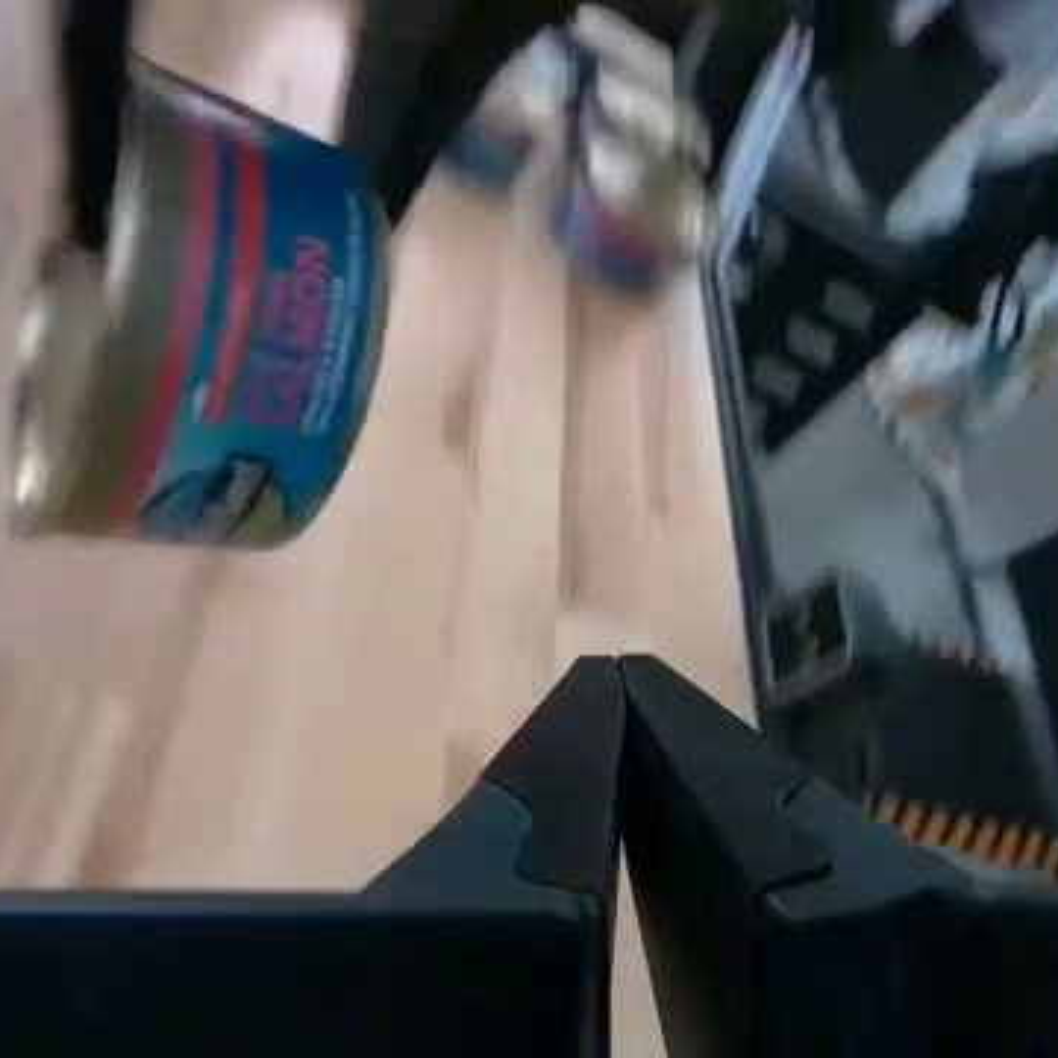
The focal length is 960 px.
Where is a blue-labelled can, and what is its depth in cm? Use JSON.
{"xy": [201, 336], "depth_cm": 13.7}
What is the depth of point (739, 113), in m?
0.624
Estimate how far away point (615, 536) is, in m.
0.407
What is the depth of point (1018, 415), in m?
2.831
